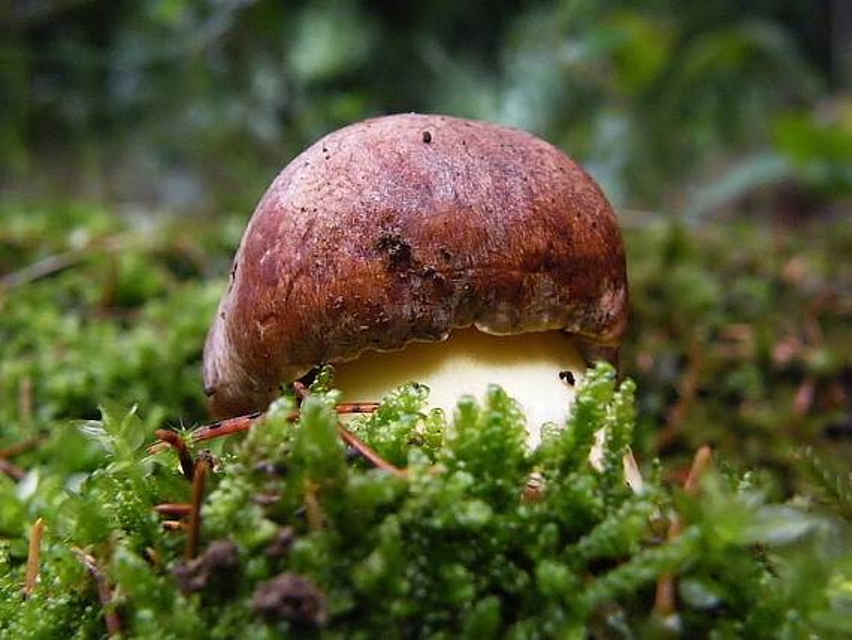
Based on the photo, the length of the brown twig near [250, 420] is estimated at 3.2 cm.
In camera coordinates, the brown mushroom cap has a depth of 17.0 cm.
